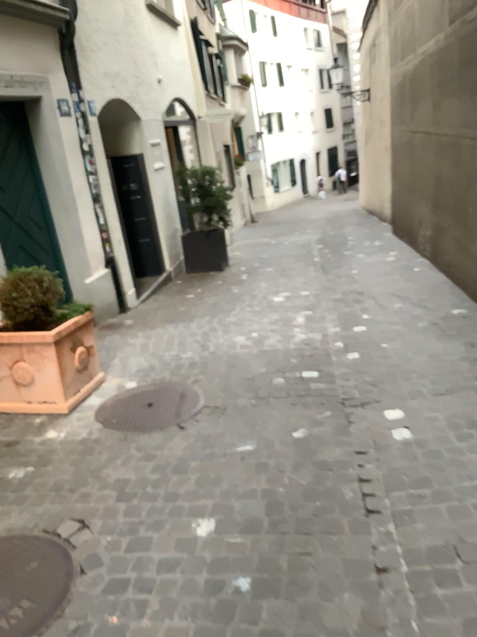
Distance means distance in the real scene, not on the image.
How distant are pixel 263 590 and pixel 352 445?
40.7 inches

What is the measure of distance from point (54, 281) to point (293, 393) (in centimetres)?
181

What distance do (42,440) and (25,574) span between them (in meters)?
1.14

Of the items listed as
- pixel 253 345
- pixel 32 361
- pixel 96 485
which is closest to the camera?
pixel 96 485

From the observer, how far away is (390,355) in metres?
3.84

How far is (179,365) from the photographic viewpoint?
418 cm

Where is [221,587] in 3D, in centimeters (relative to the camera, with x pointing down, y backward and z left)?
(96, -190, 7)

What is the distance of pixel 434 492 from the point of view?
2.28 meters

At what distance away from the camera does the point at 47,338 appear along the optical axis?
341cm

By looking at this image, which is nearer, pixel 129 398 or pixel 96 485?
pixel 96 485

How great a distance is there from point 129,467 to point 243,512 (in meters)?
0.75

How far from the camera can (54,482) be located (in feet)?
8.87

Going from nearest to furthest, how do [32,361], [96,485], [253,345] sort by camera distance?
[96,485]
[32,361]
[253,345]

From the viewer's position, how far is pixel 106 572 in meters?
2.06

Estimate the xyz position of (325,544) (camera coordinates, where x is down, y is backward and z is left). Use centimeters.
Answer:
(88, -206, -33)

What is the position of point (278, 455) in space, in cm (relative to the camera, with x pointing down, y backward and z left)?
(70, -271, -20)

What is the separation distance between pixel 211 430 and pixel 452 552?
148 cm

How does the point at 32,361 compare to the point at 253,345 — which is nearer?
the point at 32,361

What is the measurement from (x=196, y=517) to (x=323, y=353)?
6.78 feet

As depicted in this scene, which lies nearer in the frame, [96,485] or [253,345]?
[96,485]

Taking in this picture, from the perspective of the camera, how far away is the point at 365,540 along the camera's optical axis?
81.4 inches

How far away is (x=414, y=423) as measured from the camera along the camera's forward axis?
2.85m

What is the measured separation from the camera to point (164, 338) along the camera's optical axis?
4859mm
